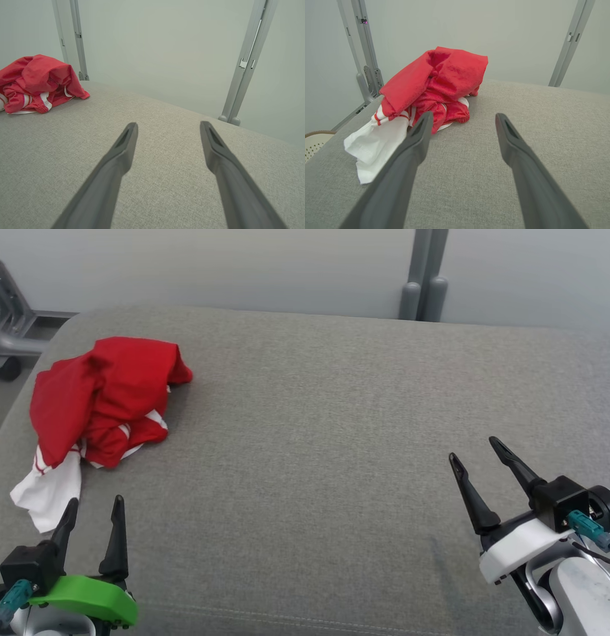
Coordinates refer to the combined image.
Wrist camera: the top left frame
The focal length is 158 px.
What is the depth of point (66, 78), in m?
0.39
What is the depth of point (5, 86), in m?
0.35
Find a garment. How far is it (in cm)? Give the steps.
Position in the image: (30, 82)
Edges: (14, 61), (25, 114)
Apparent size = √((25 - 14)² + (114 - 61)²) = 54 px
Physical size ≈ 12.4 cm
Distance from the camera = focal length · physical size / apparent size = 158 · 12.4 / 54 = 36.3 cm
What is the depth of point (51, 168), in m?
0.25
